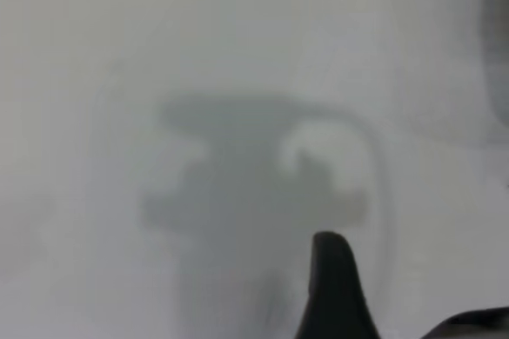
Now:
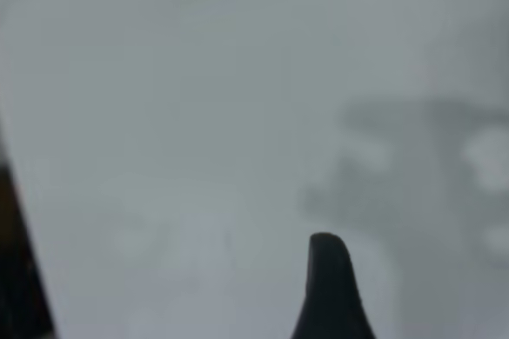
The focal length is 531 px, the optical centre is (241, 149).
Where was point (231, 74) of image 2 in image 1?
out of view
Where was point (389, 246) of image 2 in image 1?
[308, 98]
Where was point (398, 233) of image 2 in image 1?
[321, 84]
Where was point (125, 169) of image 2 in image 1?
out of view
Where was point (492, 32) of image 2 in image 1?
out of view
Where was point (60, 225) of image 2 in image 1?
out of view
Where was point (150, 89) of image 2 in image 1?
out of view
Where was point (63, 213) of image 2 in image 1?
out of view
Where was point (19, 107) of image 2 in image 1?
out of view
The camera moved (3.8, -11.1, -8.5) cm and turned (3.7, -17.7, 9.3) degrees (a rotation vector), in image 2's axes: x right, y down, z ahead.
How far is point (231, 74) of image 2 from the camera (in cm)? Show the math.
Same point in image 1: out of view, so can't triangulate
Depth by eye: about 48.6 cm
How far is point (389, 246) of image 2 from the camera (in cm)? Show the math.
Same point in image 1: (308, 98)
Lens distortion: small
Without the rotation = (308, 98) rotated by (-3.7, 17.7, -9.3) degrees = (478, 104)
Parallax in y = 104 - 246 = -142 px
Pixels from centre = 104 - 149 = -45 px
Depth = (focal length * move down - pixels from centre * move ahead) / parallax = (531 * (-11.1) - (-45) * (-8.5)) / (-142) = (-5894.1 - 382.5) / (-142) = -6276.6 / (-142) = 44.2 cm
